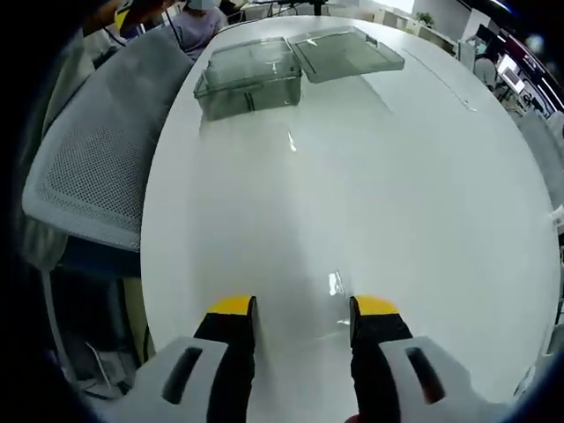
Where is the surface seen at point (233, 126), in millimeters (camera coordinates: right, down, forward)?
(-70, -98, 182)

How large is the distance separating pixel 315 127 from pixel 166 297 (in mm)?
219

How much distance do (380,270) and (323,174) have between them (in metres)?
0.09

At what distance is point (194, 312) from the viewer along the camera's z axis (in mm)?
118

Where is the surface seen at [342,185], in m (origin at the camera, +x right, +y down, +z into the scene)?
(0.039, -0.024, 0.154)

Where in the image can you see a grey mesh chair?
(97,159)

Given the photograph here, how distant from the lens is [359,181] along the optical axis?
156 mm

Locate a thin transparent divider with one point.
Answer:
(333, 304)

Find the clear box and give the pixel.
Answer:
[249, 77]

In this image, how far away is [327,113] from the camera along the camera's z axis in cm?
18.7

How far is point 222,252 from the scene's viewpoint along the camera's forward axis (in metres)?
0.14

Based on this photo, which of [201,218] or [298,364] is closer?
[298,364]

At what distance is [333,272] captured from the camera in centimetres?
13.0

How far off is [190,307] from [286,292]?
8.2 cm

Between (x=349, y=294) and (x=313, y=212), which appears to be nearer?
(x=349, y=294)

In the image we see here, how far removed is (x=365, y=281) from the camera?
0.13 meters

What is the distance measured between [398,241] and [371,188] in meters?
0.05

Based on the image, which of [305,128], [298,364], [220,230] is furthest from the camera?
[305,128]

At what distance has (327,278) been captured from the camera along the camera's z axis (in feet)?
0.42

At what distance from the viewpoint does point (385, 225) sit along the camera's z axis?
0.465 ft
